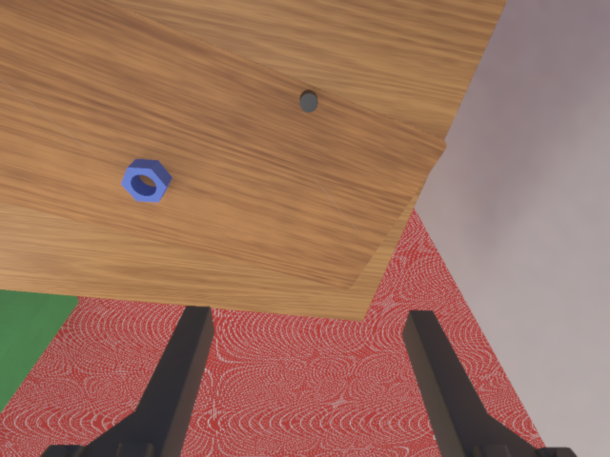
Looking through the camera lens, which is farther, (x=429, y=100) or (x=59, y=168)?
(x=59, y=168)

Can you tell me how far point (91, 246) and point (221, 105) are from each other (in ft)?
0.822

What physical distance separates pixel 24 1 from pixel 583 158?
594 mm

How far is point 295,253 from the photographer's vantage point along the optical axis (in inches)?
15.85

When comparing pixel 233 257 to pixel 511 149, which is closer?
pixel 233 257

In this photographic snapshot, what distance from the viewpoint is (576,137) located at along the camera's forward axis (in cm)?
40.9

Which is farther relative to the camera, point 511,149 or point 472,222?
point 472,222

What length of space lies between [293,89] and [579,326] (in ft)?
1.402

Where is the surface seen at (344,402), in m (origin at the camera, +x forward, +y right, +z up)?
(2.160, 0.272, -1.197)

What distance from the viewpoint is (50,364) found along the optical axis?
1.792 meters

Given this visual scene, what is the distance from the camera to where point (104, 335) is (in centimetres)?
164.4

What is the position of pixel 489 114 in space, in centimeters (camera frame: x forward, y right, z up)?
(58.4, 34.3, 21.2)

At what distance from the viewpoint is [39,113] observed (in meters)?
0.291

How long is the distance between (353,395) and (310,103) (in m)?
2.227

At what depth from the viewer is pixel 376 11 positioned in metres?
0.251

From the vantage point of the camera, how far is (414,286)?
1472 millimetres

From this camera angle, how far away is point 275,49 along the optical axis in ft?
0.870
